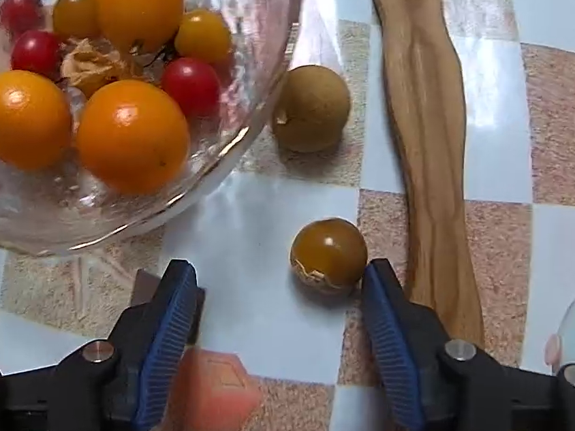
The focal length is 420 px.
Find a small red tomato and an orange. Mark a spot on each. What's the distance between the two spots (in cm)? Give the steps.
Small red tomato: at (191, 80), depth ≈ 12.8 cm
Orange: at (134, 132), depth ≈ 11.0 cm
Difference across the image ≈ 2.1 cm
Depth difference = 12.8 - 11.0 = 1.8 cm
Straight-line distance = sqrt(difference across the image^2 + depth difference^2) = sqrt(2.1^2 + 1.8^2) = 2.8 cm
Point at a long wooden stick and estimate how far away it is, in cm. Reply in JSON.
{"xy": [425, 95], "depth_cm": 13.8}
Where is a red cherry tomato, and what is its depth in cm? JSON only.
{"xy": [35, 52], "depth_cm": 13.0}
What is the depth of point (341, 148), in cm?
14.4
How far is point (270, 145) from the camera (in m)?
0.144
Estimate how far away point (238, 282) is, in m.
0.132
